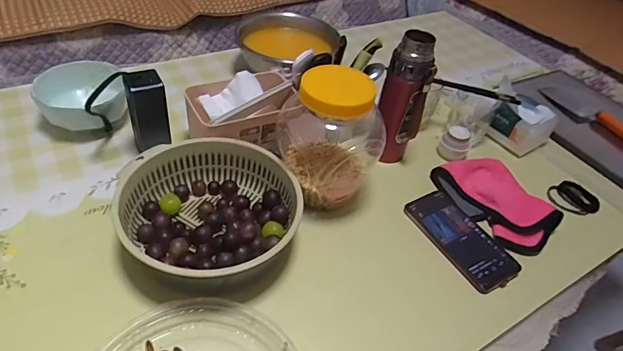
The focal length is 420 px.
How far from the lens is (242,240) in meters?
0.529

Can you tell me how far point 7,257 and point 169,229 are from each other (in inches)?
7.69

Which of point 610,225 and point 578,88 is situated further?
point 578,88

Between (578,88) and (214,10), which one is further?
(214,10)

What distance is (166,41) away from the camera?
127.9 cm

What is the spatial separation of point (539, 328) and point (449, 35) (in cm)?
83.7

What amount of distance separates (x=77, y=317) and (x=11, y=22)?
0.968m

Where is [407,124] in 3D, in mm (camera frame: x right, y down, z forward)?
(152, -82, 674)

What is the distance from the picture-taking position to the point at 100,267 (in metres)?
0.518

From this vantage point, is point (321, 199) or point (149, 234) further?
point (321, 199)

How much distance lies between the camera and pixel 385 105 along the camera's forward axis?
26.49 inches

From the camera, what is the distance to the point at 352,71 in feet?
1.765

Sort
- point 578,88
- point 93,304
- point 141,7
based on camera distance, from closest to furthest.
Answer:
point 93,304 < point 578,88 < point 141,7

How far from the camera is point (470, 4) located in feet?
5.072

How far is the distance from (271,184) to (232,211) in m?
0.071

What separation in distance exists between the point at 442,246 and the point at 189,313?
13.70 inches

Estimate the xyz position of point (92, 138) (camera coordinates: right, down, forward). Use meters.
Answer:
(-0.358, -0.060, 0.676)

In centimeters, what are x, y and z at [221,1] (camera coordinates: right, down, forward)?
(-29.3, -56.6, 134.8)

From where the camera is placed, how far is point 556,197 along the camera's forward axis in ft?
2.384

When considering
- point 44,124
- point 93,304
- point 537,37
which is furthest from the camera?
point 537,37

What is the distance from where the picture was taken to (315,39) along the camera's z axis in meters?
0.854

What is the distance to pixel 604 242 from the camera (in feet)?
2.482

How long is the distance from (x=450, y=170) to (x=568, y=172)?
0.809 feet
